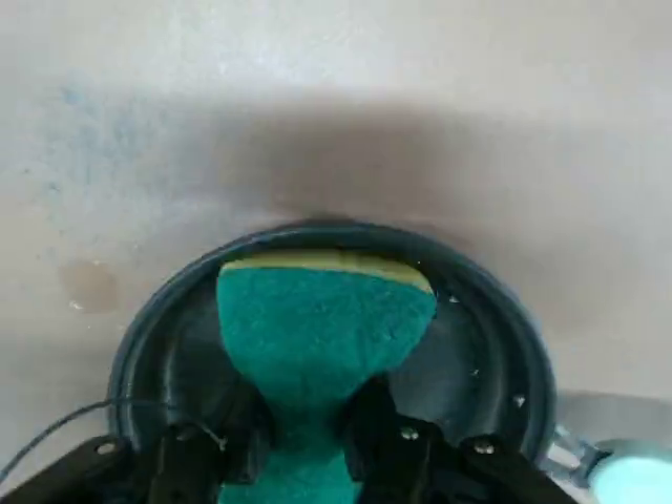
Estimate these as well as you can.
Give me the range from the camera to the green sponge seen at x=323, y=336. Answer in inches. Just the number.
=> 4.8
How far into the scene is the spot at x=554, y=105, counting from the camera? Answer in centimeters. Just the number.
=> 13.7
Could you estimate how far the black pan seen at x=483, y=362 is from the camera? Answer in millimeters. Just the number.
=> 167
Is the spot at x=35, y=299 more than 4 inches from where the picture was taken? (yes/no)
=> Yes
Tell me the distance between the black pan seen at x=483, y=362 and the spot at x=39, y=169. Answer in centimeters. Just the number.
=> 18.2
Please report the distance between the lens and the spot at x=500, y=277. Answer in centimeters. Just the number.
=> 15.9
